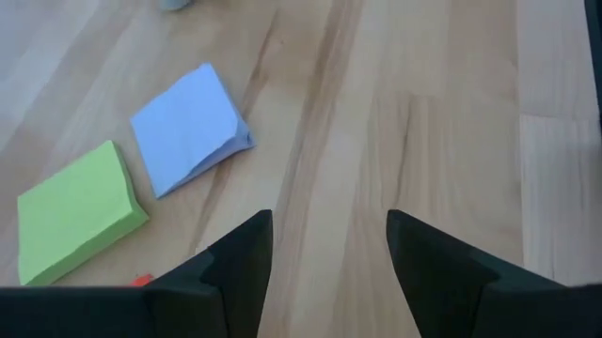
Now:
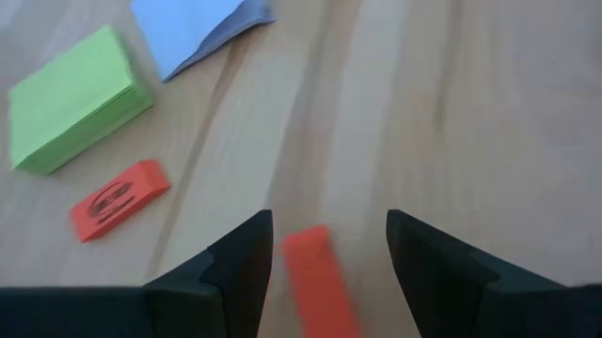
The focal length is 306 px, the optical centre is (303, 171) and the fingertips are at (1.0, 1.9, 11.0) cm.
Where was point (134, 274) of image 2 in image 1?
out of view
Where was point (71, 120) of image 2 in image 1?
[76, 241]
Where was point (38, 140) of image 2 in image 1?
[45, 258]
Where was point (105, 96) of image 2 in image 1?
[108, 220]
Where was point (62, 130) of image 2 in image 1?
[70, 251]
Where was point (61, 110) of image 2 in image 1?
[68, 230]
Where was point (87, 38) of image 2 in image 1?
[92, 152]
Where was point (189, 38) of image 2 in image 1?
[182, 161]
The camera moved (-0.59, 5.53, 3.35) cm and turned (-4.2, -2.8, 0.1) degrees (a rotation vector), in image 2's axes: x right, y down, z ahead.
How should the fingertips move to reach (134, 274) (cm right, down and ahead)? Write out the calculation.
Match in image 1: out of view, so can't triangulate
Depth by eye ≈ 14.1 cm
Right of the camera = (x - centre x) * depth / focal length = (134 - 303) * 14.1 / 306 = -7.8 cm
Down from the camera = (y - centre y) * depth / focal length = (274 - 171) * 14.1 / 306 = 4.7 cm
Offset = (right, down, depth) - fingertips = (-7.8, 4.7, 14.1) - (1.0, 1.9, 11.0) = (-8.8, 2.8, 3.1) cm
Between the fingers? no
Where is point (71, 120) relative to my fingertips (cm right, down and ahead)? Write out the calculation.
Match in image 1: (76, 241)
Lens distortion: small
With the camera's turn undone = (76, 241) rotated by (4.2, 2.8, -0.1) degrees = (101, 216)
Disparity in y = 216 - 120 = 96 px
Pixels from centre = 216 - 171 = 45 px
Depth = (focal length * move down - pixels from centre * move ahead) / disparity = (306 * 5.53 - 45 * 3.35) / 96 = (1692.18 - 150.75) / 96 = 1541.43 / 96 = 16.1 cm
Right of the camera ≈ -12.4 cm
Down from the camera ≈ -2.7 cm
Offset = (right, down, depth) - fingertips = (-12.4, -2.7, 16.1) - (1.0, 1.9, 11.0) = (-13.4, -4.6, 5.1) cm
Between the fingers? no
